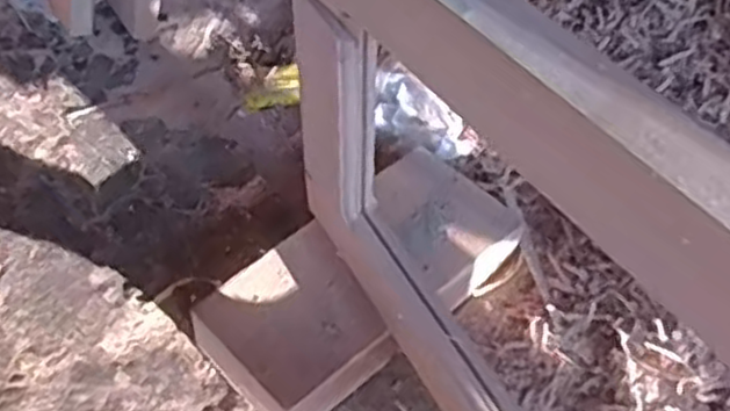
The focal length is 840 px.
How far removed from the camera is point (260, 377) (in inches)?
24.97

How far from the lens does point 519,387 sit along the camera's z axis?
2.279ft

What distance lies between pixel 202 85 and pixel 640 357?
518mm

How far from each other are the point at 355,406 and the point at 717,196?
45.3 centimetres

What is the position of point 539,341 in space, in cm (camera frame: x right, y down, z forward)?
(14.0, 11.2, 70.8)

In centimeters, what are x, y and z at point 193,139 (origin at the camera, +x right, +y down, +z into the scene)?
(-18.0, -6.9, 86.0)

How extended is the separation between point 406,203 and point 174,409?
26.3cm

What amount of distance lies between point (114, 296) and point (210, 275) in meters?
0.09

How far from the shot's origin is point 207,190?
0.82 m

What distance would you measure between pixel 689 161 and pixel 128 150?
2.171 feet

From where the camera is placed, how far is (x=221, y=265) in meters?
0.76

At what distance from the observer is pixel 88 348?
0.70 meters

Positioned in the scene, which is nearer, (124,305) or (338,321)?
(338,321)

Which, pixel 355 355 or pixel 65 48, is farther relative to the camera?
pixel 65 48

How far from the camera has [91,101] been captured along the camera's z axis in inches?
35.31

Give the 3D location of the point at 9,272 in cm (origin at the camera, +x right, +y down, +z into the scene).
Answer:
(-33.1, 6.2, 74.7)

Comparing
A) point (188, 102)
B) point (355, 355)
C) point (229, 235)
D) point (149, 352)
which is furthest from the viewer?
point (188, 102)

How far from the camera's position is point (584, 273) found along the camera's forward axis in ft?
2.38

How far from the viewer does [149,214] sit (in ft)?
2.64

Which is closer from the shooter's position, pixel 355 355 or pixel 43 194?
pixel 355 355

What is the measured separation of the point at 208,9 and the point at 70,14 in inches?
6.38

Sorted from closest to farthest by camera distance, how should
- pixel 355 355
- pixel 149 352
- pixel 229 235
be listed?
pixel 355 355, pixel 149 352, pixel 229 235

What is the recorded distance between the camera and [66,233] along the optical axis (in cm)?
78.9
